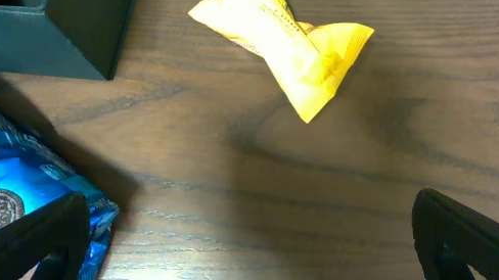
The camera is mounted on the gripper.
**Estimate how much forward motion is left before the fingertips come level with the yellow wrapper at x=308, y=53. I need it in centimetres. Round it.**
11

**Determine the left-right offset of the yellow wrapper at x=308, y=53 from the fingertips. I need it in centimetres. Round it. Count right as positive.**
+3

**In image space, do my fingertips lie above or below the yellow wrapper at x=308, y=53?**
below

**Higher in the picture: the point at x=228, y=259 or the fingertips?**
the fingertips

